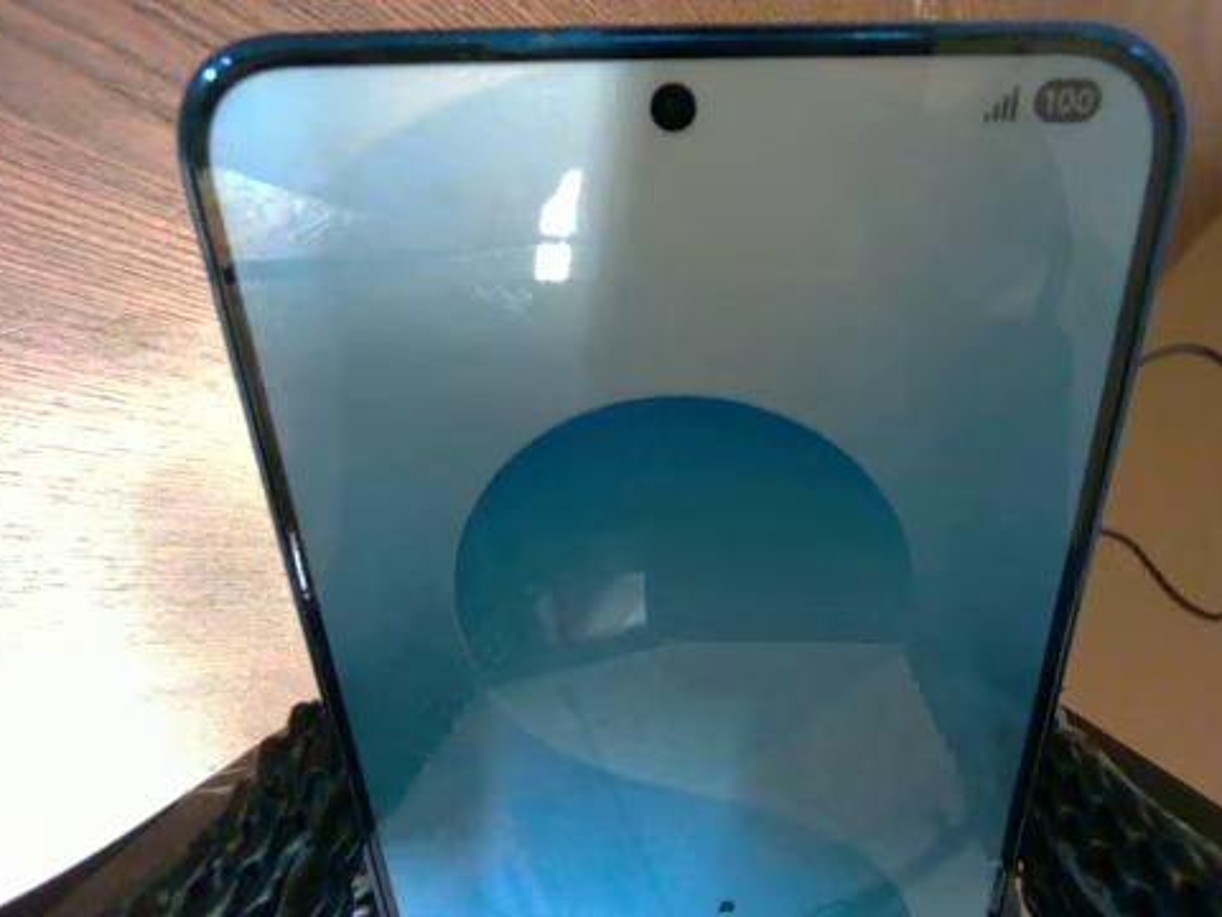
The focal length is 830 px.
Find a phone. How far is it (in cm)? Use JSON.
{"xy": [681, 294], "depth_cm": 6.9}
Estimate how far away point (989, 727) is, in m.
0.088
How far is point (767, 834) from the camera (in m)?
0.096
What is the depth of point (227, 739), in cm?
32.6
